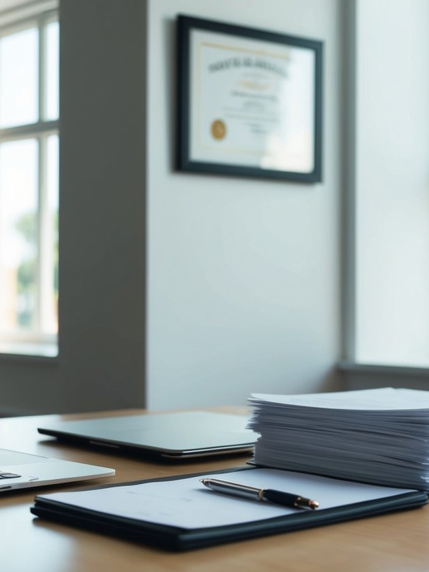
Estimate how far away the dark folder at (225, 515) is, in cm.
76.3
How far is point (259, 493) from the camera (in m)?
0.807
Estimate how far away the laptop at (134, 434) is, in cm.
127.8
